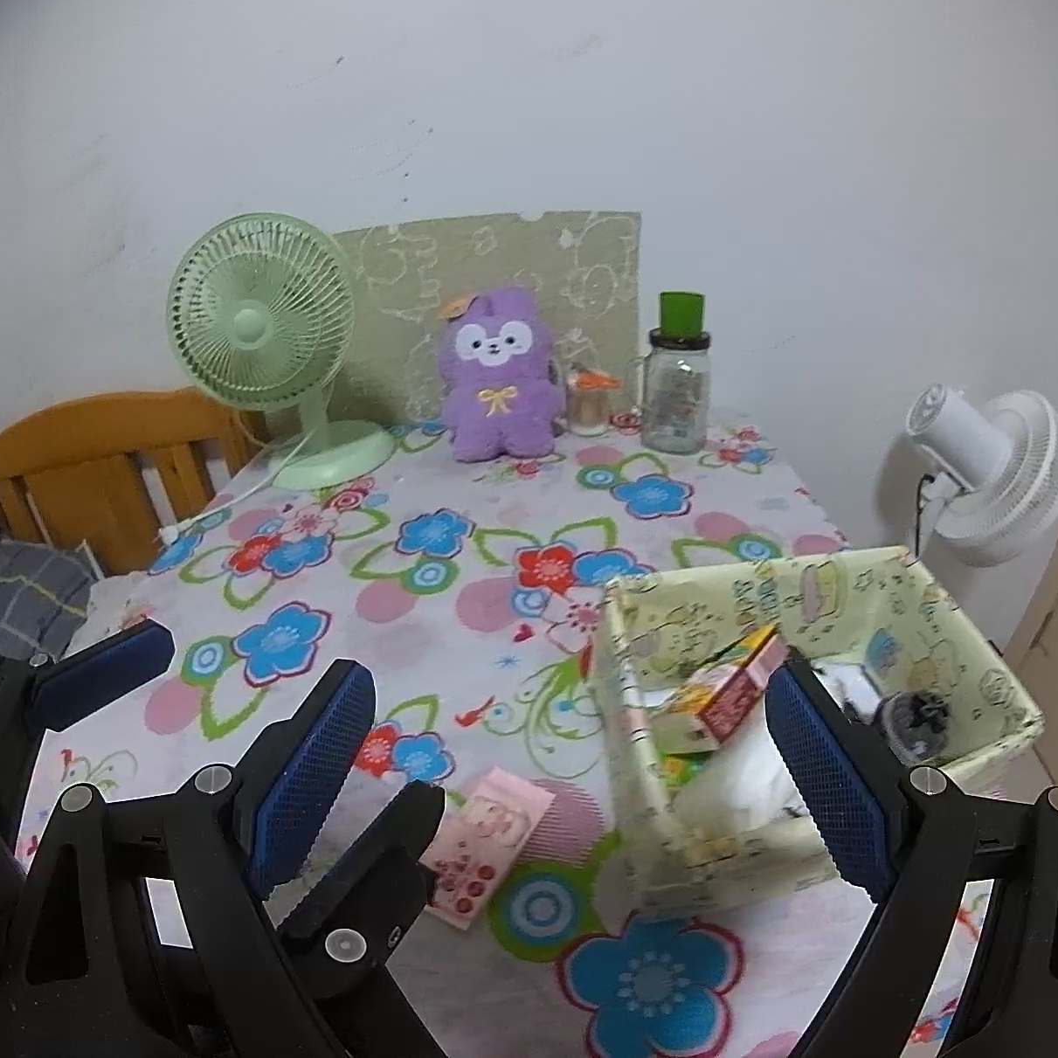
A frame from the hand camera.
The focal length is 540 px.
(1) The purple plush is fixed in place. Closer to the camera or farther from it: which way does the white soft pack have to go to reach it?
(A) farther
(B) closer
Solution: A
(2) To reach the dark grey scrunchie, does the purple plush need to go left or right, judging by the image?
(A) left
(B) right
Solution: B
(3) In the picture, would the cartoon box at column 736, row 692 be moved right or left to get to the dark grey scrunchie?
(A) right
(B) left
Solution: A
(4) Pick the dark grey scrunchie as your reference: is the white soft pack to the left or to the right in the frame?
(A) left
(B) right
Solution: A
(5) The location of the dark grey scrunchie at column 915, row 718: how do I move the pale yellow cartoon-print fabric bin at column 766, row 591 there, using the camera's left/right, up/down and forward/back?
(A) right 6.9cm; down 6.3cm; back 6.1cm
(B) left 6.9cm; down 6.3cm; back 6.1cm
(C) right 6.9cm; up 6.3cm; back 6.1cm
(D) left 6.9cm; up 6.3cm; back 6.1cm
Solution: A
